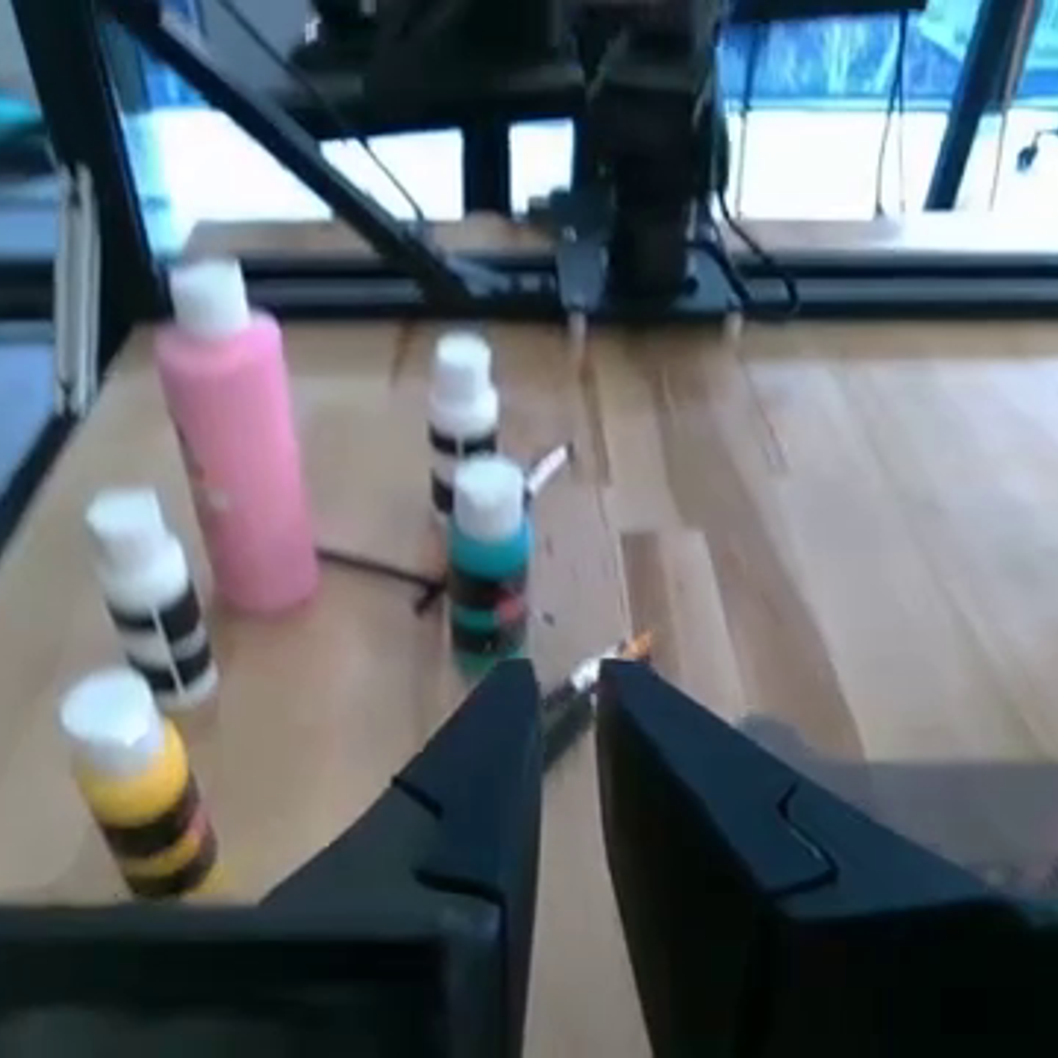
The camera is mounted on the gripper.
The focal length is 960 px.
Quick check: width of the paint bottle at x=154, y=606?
0.03 m.

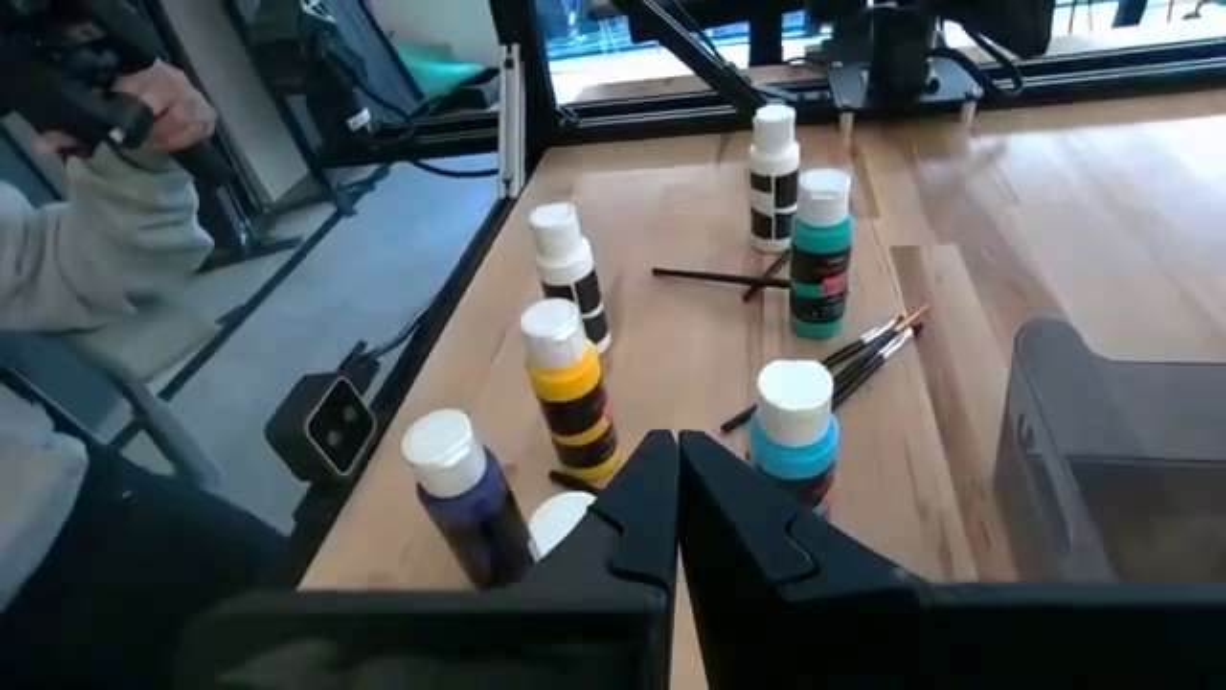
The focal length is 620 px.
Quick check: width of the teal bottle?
0.03 m.

